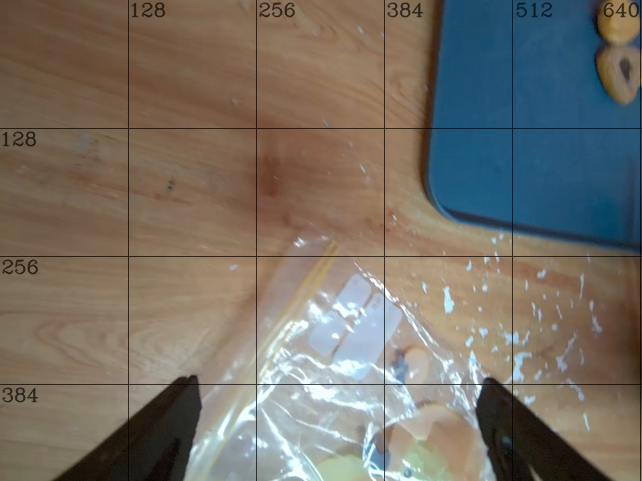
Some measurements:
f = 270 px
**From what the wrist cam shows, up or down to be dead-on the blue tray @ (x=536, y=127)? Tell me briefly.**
The answer is up.

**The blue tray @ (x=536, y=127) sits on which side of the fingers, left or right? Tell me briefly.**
Right!

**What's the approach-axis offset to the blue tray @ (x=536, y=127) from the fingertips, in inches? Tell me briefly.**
Roughly 7.4 inches.

